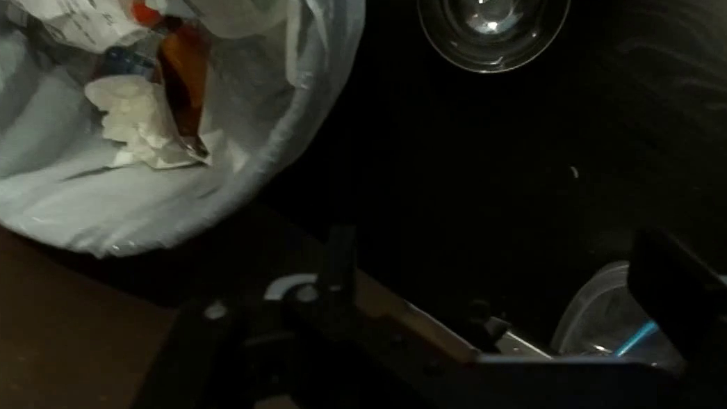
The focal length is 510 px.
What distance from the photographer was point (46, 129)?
0.34 metres

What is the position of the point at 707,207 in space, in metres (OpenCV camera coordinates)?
(0.312, 0.003, 0.446)

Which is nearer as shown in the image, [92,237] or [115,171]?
[92,237]

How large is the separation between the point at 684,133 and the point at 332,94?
1.154 feet

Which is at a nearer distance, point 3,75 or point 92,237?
point 92,237

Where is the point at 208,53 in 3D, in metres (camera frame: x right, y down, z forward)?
(-0.092, -0.090, 0.308)

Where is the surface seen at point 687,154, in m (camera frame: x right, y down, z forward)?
(0.291, -0.045, 0.440)

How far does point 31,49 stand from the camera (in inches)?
14.06

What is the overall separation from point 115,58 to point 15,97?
67mm

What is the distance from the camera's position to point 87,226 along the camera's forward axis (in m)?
0.29

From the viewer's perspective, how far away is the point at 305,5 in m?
0.23

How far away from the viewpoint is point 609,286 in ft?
1.29

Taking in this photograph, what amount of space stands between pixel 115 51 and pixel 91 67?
0.03 meters

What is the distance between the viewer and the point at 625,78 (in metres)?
0.44

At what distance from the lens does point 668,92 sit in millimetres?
434

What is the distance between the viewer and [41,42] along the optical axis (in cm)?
35.9

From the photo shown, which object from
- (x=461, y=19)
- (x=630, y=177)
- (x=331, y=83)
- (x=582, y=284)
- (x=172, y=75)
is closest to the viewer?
(x=331, y=83)

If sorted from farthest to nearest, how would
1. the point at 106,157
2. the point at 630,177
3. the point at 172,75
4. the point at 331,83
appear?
the point at 630,177 > the point at 106,157 > the point at 172,75 > the point at 331,83

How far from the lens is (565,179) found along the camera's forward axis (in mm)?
476

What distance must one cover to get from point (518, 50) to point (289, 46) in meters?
0.24

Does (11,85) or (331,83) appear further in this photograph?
(11,85)

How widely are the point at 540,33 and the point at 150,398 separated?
0.40 m

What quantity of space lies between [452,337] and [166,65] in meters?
0.39
